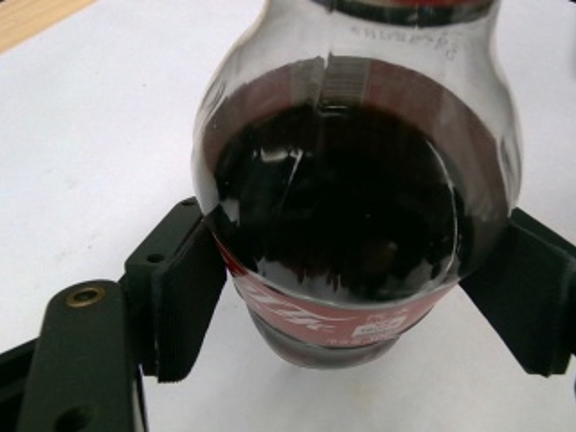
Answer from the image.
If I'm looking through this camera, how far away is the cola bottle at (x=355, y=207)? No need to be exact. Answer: Along the camera's viewing axis, the cola bottle at (x=355, y=207) is 68 millimeters out.
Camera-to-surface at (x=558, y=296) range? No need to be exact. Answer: The estimated depth of the surface at (x=558, y=296) from the camera is 74 millimeters.
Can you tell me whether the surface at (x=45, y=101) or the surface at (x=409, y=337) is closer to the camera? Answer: Checking the surface at (x=45, y=101) against the surface at (x=409, y=337), the one with less depth is the surface at (x=409, y=337).
